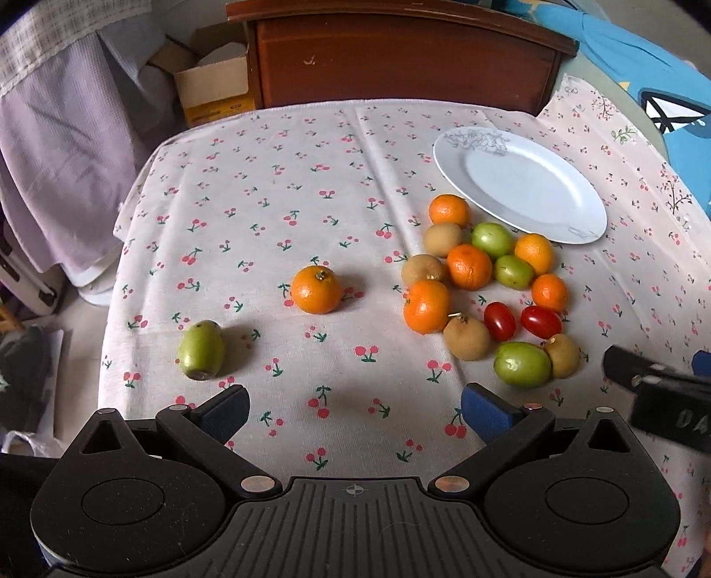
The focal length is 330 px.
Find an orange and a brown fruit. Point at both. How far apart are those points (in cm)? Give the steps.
Orange: at (317, 291), depth ≈ 19.6 cm
Brown fruit: at (467, 340), depth ≈ 18.1 cm
Gap in the image plane ≈ 9.1 cm
Depth gap = 19.6 − 18.1 = 1.5 cm
Distance = √(gap in the image plane² + depth gap²) = √(9.1² + 1.5²) = 9.2 cm
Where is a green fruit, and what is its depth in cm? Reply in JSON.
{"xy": [201, 352], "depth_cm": 16.8}
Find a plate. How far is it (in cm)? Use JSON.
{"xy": [522, 183], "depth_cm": 30.3}
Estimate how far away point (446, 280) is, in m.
0.226
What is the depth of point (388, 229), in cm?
25.6
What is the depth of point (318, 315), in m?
0.209
